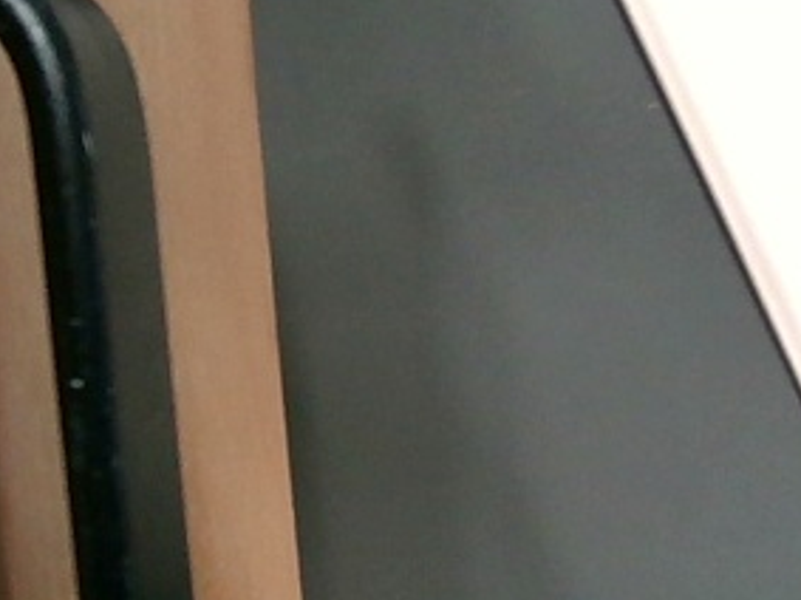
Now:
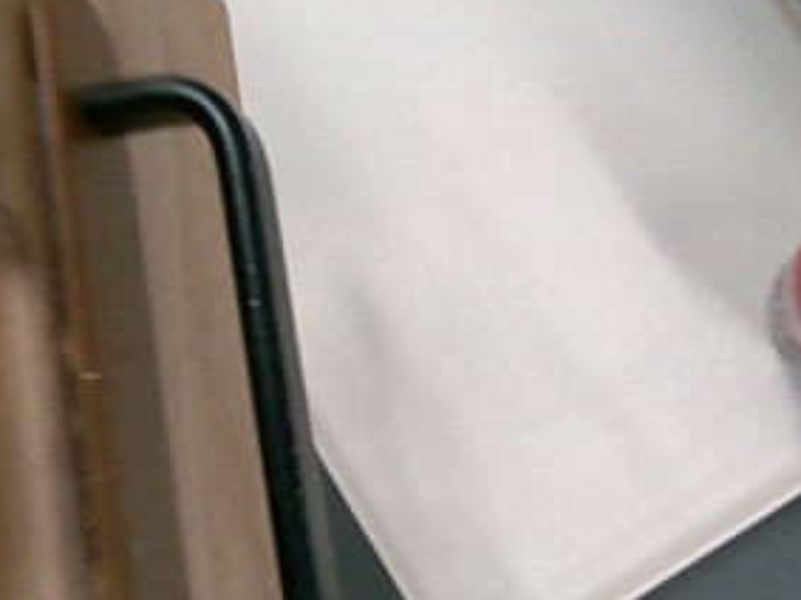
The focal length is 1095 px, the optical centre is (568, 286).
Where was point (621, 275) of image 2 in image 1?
out of view
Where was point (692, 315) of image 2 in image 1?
out of view
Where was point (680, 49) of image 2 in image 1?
out of view
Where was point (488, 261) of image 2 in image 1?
out of view
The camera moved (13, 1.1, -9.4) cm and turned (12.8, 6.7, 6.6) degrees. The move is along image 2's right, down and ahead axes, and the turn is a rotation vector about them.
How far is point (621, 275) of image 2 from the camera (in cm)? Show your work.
Same point in image 1: out of view, so can't triangulate
Estimated depth ≈ 45.7 cm
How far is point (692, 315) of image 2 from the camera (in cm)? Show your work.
Same point in image 1: out of view, so can't triangulate
Estimated depth ≈ 45.3 cm
